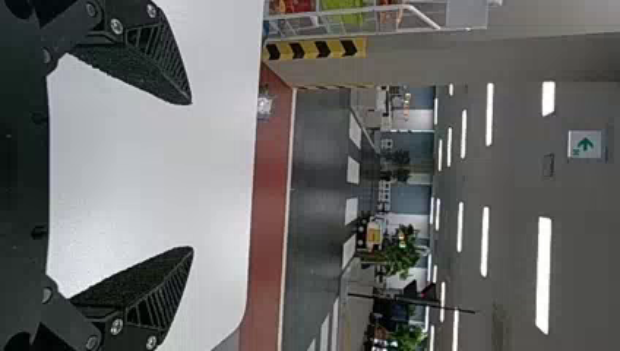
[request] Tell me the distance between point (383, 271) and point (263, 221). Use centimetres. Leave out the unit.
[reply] 711.7
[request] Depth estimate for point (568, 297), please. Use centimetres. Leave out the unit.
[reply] 303.0
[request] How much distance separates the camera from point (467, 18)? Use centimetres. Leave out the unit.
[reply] 158.1
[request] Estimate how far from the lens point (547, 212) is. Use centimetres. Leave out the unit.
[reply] 353.5
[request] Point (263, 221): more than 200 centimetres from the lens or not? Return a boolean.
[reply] True
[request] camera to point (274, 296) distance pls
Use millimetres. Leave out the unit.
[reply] 2984
